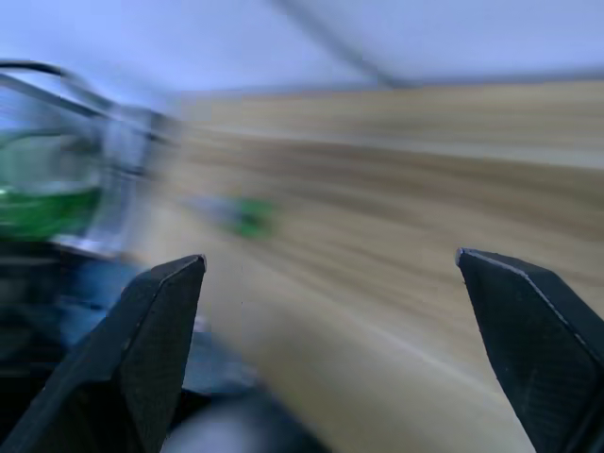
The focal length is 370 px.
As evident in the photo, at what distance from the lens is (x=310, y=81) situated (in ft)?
1.262

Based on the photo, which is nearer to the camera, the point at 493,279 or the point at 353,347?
the point at 493,279

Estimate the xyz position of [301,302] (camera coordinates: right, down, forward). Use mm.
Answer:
(-2, 71, 349)

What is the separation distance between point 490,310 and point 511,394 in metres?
0.018

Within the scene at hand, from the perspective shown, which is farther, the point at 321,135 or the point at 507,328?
the point at 321,135

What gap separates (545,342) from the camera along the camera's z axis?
0.067 metres

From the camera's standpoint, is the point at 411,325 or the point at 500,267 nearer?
the point at 500,267

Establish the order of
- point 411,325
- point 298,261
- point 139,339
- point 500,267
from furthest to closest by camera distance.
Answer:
point 298,261 > point 411,325 > point 500,267 > point 139,339

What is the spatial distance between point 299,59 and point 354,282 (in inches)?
8.30

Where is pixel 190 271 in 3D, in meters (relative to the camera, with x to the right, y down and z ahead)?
(-0.028, 0.011, 0.092)

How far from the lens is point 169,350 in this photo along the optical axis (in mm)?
75

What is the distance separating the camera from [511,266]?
8.0 centimetres

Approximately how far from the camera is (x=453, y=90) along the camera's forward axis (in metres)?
0.275

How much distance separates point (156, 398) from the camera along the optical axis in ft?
0.224

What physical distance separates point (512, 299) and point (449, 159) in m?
0.208

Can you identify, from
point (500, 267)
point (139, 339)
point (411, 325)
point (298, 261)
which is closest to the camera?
point (139, 339)

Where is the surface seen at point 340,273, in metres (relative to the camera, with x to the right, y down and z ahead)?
(0.032, 0.040, 0.323)

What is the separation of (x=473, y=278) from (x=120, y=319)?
84mm

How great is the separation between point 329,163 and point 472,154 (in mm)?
140

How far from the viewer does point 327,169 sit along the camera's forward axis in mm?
361

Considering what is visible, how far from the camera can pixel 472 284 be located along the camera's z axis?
3.84 inches

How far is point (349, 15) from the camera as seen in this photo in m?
0.250

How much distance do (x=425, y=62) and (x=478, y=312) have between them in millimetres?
241
